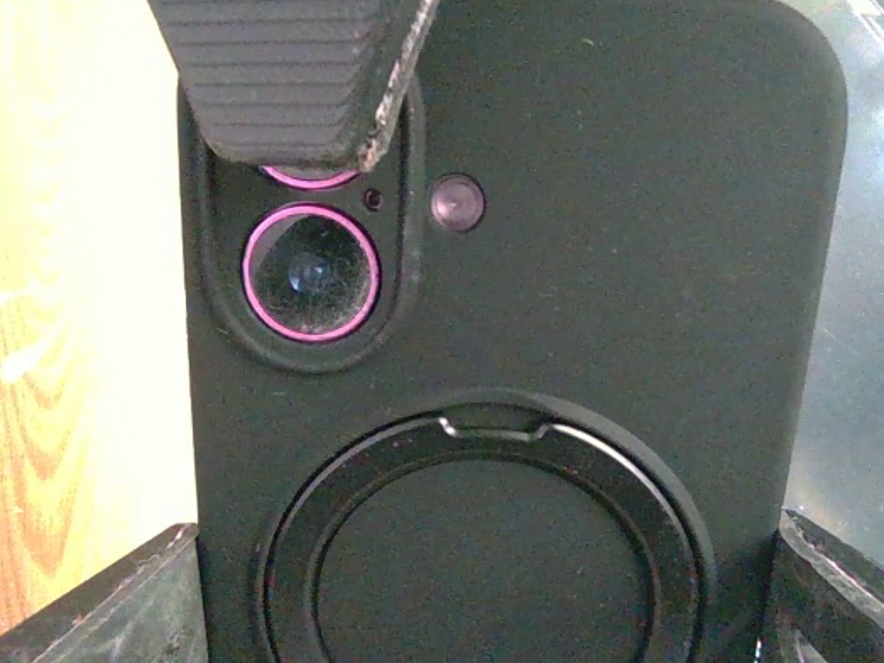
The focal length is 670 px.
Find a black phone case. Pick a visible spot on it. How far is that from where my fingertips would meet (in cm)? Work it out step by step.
Where the fingertips would meet: at (486, 561), depth ~ 9.5 cm
Black phone case: at (646, 134), depth ~ 7.1 cm
Ahead = object depth - fingertip depth = 7.1 - 9.5 = -2.4 cm
Right of the fingertips ~ 1.7 cm
Down from the fingertips ~ -5.4 cm
Distance = sqrt(ahead**2 + right**2 + down**2) = sqrt((-2.4)**2 + 1.7**2 + (-5.4)**2) = 6.1 cm
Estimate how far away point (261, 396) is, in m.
0.077
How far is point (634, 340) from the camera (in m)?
0.076
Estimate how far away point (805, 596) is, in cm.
7.4
